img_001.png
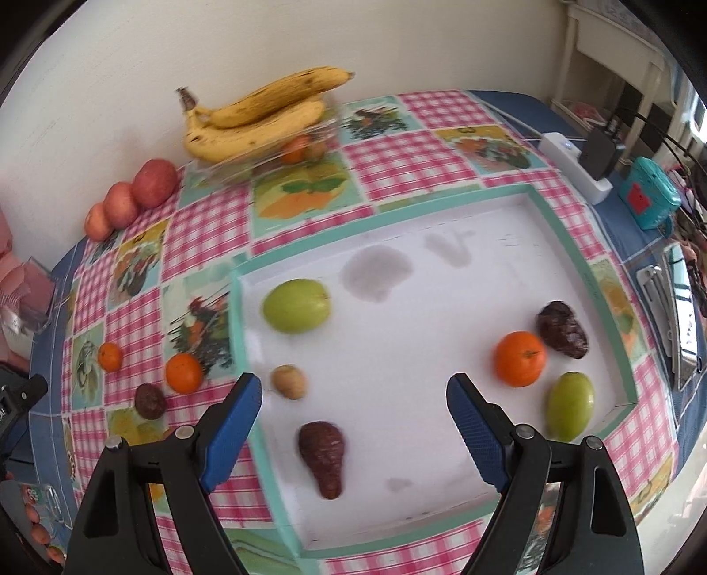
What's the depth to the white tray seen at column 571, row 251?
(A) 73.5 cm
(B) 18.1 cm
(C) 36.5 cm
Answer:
(B) 18.1 cm
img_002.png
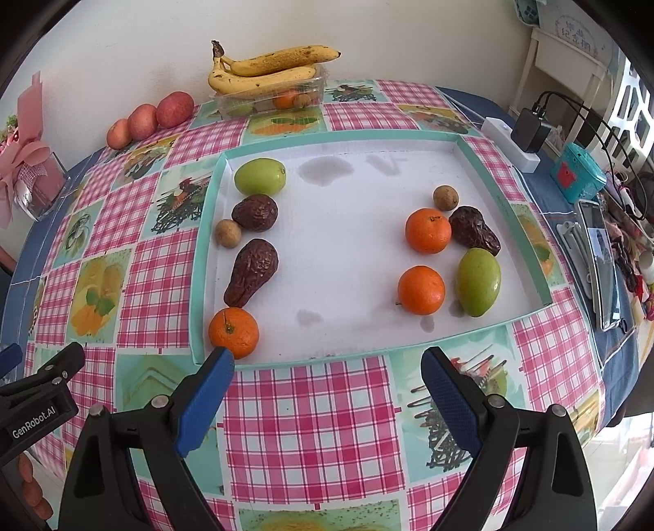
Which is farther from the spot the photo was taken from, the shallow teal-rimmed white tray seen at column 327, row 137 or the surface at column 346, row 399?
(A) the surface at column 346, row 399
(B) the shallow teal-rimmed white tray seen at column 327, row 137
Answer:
(B) the shallow teal-rimmed white tray seen at column 327, row 137
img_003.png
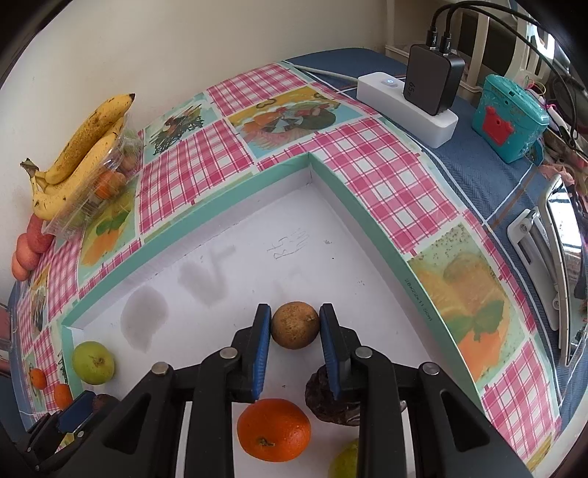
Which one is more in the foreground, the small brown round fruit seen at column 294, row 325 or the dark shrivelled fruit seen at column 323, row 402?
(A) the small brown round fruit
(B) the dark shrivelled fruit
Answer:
(B) the dark shrivelled fruit
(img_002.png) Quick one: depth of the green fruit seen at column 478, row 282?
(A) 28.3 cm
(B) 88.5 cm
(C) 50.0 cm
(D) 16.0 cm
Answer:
(D) 16.0 cm
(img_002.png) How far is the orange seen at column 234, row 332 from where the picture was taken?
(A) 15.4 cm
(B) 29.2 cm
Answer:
(A) 15.4 cm
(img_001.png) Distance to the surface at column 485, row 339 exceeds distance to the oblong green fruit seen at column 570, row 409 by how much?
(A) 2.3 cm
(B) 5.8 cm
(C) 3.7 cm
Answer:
(B) 5.8 cm
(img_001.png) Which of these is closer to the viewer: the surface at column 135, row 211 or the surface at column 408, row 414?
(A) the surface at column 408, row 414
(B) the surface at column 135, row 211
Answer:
(A) the surface at column 408, row 414
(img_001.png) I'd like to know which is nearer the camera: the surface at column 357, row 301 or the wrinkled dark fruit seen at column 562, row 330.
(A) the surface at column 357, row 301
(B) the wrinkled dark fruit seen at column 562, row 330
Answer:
(B) the wrinkled dark fruit seen at column 562, row 330
